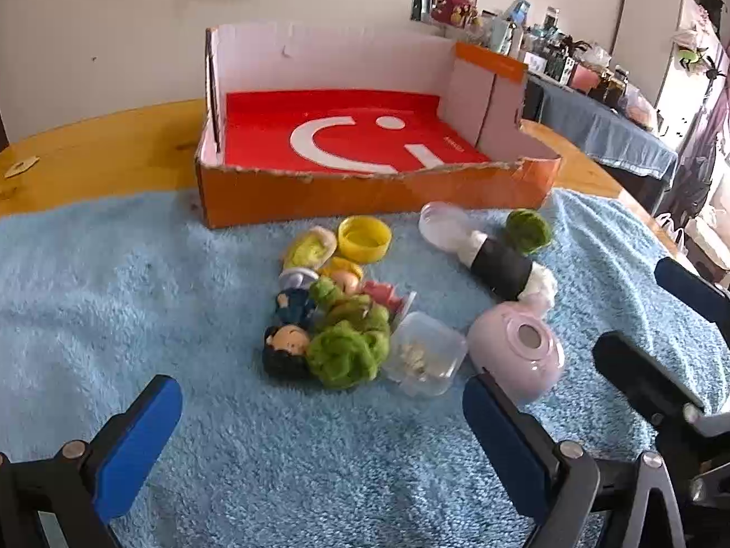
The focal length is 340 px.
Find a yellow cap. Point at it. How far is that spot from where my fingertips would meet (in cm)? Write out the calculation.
Where the fingertips would meet: pixel (321, 369), depth: about 13.1 cm
Yellow cap: pixel (364, 239), depth: about 21.2 cm
Forward = object depth - fingertip depth = 21.2 - 13.1 = 8.1 cm
Right of the fingertips: about 2.7 cm
Down from the fingertips: about -6.0 cm
Total distance = sqrt(forward^2 + right^2 + down^2) = sqrt(8.1^2 + 2.7^2 + (-6.0)^2) = 10.4 cm
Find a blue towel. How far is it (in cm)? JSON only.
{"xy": [266, 478], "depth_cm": 11.7}
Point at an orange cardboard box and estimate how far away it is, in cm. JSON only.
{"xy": [366, 200], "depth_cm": 22.4}
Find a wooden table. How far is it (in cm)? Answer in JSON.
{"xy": [99, 144], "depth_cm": 33.2}
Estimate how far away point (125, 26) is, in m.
0.647
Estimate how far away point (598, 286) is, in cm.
20.2
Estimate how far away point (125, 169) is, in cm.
28.3
